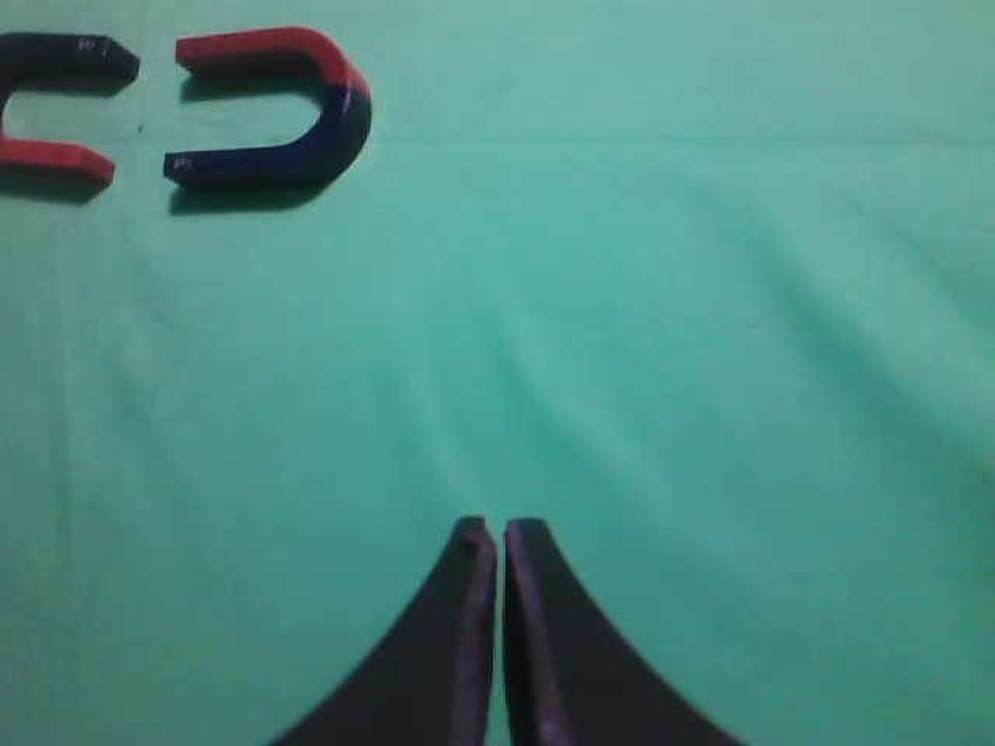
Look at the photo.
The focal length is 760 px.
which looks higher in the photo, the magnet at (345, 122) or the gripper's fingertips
the magnet at (345, 122)
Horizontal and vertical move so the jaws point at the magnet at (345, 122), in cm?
5.5 left, 2.8 up
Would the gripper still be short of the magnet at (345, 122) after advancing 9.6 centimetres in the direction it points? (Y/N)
Y
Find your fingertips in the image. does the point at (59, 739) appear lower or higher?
lower
